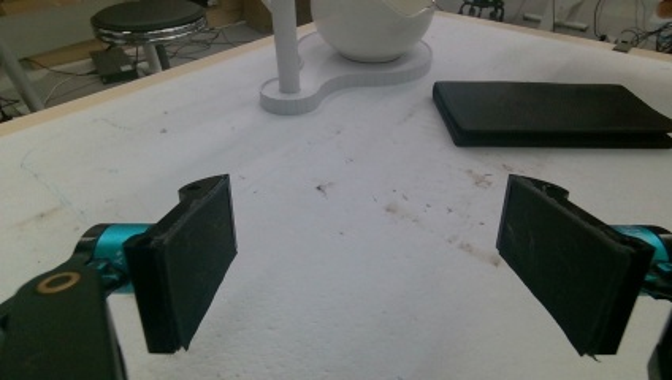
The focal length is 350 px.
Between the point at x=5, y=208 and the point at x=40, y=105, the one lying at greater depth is the point at x=40, y=105.
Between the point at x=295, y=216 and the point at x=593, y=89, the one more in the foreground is the point at x=295, y=216.
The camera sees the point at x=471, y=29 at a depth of 21.4 in.
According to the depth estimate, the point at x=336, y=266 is 7.6 in from the camera.
